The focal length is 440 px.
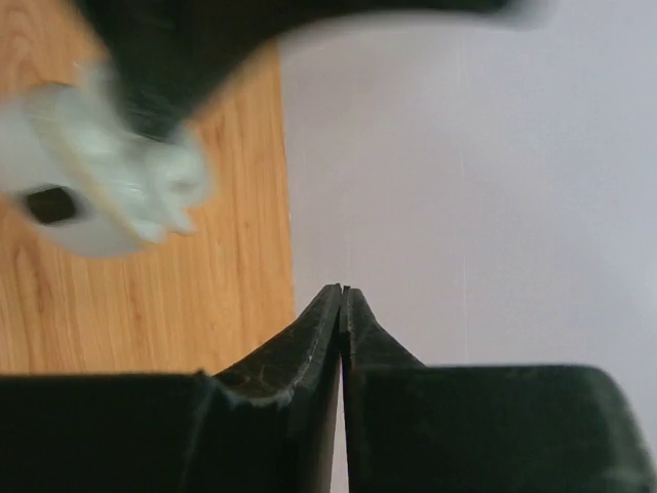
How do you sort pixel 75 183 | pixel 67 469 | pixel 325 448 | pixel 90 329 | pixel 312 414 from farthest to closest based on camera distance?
pixel 90 329 → pixel 75 183 → pixel 325 448 → pixel 312 414 → pixel 67 469

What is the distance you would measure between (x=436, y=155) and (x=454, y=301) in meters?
0.18

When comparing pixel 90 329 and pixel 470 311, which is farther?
pixel 470 311

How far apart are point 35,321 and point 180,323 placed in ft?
0.42

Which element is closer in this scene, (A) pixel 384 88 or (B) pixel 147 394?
(B) pixel 147 394

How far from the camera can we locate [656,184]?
16.54 inches

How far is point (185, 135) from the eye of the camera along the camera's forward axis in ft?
0.48

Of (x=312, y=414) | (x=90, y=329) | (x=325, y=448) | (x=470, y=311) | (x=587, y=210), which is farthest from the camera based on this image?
(x=470, y=311)

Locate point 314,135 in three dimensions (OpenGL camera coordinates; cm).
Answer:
(-1.7, 14.9, -59.0)

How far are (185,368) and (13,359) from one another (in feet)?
0.50

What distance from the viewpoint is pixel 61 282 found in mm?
325

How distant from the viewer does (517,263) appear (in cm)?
49.2

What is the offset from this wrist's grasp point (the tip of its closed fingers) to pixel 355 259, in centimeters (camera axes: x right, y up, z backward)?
(3.2, 0.0, -43.5)

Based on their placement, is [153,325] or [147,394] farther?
[153,325]

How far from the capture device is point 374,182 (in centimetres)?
56.0

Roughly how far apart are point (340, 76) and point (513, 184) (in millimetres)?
257

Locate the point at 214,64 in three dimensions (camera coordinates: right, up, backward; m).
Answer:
(-0.026, 0.042, -0.103)

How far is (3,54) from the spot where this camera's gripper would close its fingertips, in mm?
295

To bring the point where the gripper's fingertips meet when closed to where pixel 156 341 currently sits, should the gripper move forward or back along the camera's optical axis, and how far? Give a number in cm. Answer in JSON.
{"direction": "forward", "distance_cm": 24.9}

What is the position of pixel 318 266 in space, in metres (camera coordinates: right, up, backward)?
(-0.012, -0.027, -0.610)

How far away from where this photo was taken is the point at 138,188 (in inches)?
5.63

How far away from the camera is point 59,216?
0.13 metres

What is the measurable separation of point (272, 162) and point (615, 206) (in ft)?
1.31

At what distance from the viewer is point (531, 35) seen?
45.8cm

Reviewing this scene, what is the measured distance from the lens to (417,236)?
1.782 feet

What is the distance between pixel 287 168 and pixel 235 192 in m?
0.12

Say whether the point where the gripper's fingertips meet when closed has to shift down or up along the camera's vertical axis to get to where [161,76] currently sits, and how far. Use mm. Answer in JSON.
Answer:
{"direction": "up", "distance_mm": 61}
